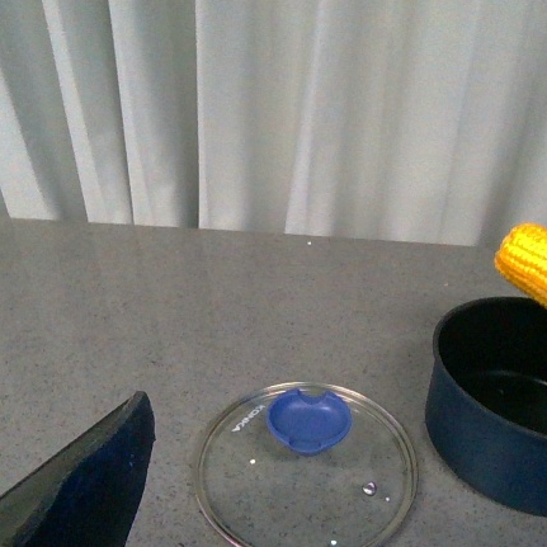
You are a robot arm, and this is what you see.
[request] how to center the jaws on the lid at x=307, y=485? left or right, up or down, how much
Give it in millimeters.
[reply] Left by 6 millimetres / down by 232 millimetres
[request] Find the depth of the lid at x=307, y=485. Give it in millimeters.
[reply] 374 millimetres
